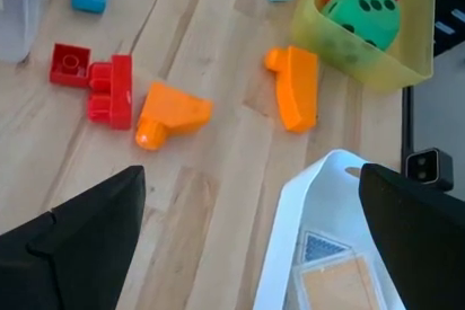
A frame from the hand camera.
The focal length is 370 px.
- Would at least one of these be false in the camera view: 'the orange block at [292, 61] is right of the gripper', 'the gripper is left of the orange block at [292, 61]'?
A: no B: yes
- A
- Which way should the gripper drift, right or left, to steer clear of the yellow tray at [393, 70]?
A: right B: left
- B
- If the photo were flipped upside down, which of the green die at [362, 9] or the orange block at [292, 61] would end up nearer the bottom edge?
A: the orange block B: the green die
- B
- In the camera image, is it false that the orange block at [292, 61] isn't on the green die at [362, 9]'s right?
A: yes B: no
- B
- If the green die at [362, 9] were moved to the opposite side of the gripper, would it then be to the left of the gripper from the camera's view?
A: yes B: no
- A
